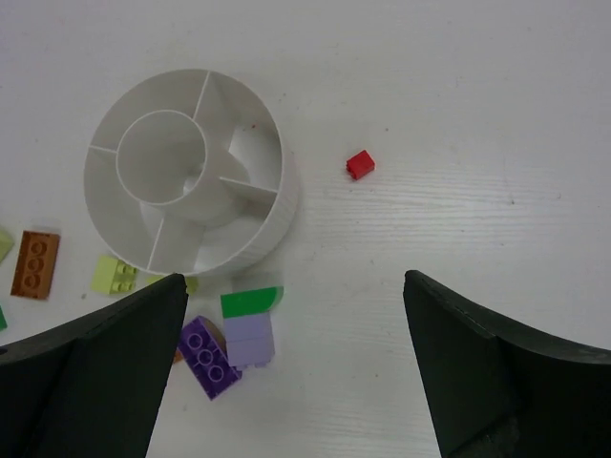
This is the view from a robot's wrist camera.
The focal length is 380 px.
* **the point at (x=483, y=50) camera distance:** 337 mm.
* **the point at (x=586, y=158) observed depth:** 314 mm.
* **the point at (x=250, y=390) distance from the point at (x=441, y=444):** 247 mm.
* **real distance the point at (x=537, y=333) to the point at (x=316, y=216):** 260 mm.
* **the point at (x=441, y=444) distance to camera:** 109 mm.
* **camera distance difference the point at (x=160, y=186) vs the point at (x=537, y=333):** 214 mm.
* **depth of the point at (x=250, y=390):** 326 mm.
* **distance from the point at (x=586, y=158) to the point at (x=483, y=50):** 130 mm.
